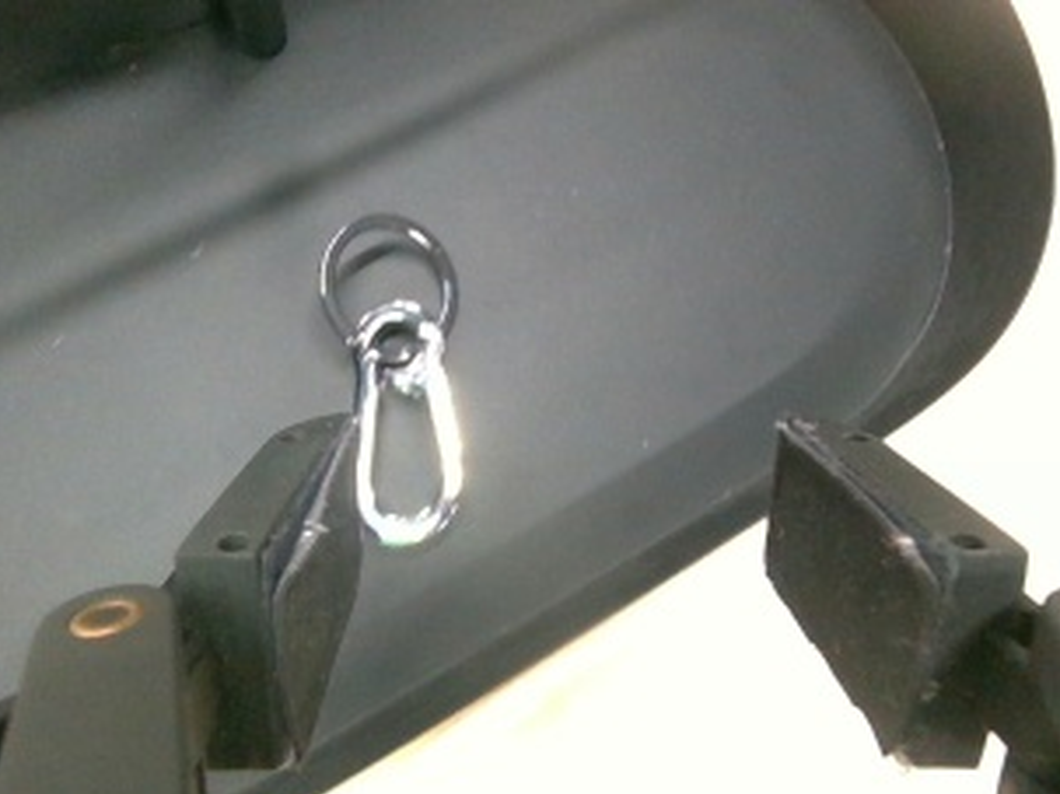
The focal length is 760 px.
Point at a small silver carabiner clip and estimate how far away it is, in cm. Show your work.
Pixel: (397, 341)
Edges: (387, 214), (399, 546)
Size in pixels = √((399 - 387)² + (546 - 214)²) = 332 px
Actual size ≈ 7.1 cm
Depth = focal length × actual size / size in pixels = 760 × 7.1 / 332 = 16.3 cm
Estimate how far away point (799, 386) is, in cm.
17.3
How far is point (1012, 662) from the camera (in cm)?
6.7
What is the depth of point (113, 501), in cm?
14.7
